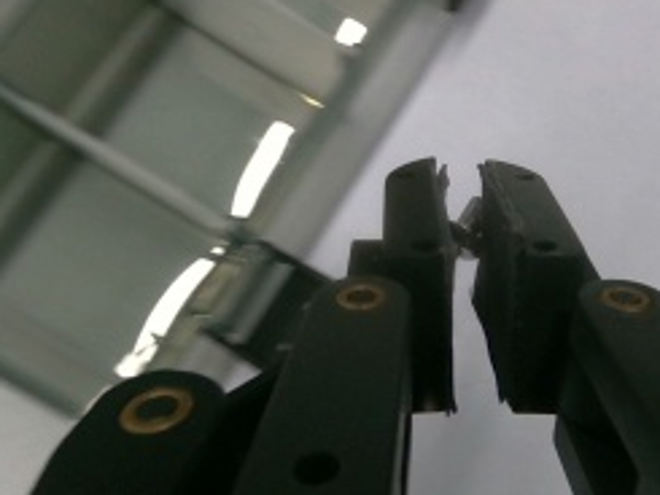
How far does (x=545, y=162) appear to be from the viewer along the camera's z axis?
17.5 centimetres

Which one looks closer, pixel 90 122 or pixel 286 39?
pixel 286 39

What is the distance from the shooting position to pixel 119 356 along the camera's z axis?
6.55 inches

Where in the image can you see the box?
[57, 146]

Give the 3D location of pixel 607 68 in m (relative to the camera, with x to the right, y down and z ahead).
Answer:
(0.090, -0.059, 0.180)

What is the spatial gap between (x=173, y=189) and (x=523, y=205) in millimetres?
100

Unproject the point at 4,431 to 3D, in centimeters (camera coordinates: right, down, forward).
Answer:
(-8.3, 4.8, 16.4)

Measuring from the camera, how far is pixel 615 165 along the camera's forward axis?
17.5cm

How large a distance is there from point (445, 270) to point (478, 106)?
0.351 ft

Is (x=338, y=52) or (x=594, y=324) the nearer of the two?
(x=594, y=324)

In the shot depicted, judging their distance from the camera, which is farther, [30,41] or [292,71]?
[292,71]

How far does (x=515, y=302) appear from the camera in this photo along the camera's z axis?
8.4cm

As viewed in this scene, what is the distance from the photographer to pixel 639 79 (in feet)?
0.590

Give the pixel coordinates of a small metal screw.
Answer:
(467,221)

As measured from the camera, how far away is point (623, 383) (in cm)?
6.2

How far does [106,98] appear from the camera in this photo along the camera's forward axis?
6.98 inches

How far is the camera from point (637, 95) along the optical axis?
0.179 m

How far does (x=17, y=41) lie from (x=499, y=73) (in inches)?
5.00

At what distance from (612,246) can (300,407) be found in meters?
0.143
